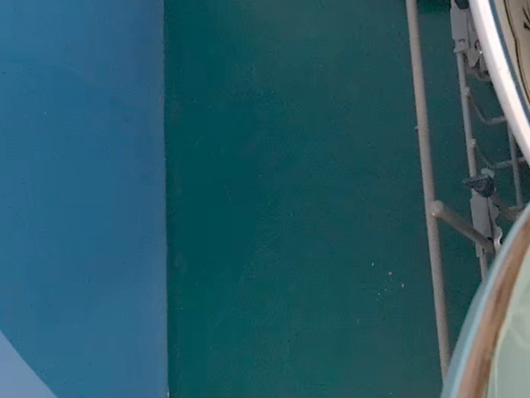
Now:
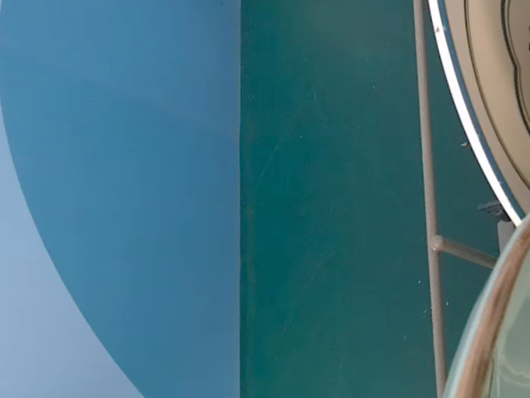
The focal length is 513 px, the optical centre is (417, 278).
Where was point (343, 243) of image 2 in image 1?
[287, 226]
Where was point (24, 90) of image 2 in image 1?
out of view
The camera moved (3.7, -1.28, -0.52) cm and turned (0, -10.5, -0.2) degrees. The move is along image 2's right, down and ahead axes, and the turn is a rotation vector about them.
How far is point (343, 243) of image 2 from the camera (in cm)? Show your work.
In image 1: (287, 226)
Lens distortion: small
With the camera's turn undone = (287, 226) rotated by (0, 10.5, 0.2) degrees = (384, 227)
Shift in x = 384 - 343 = 41 px
Pixels from centre = 384 - 417 = -33 px
Depth = (focal length * move right - pixels from centre * move ahead) / shift = (513 * 3.7 - (-33) * (-0.52)) / 41 = (1898.1 - 17.16) / 41 = 1880.94 / 41 = 45.9 cm
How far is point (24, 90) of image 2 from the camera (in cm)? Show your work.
In image 1: out of view, so can't triangulate
Estimated depth ≈ 43.0 cm
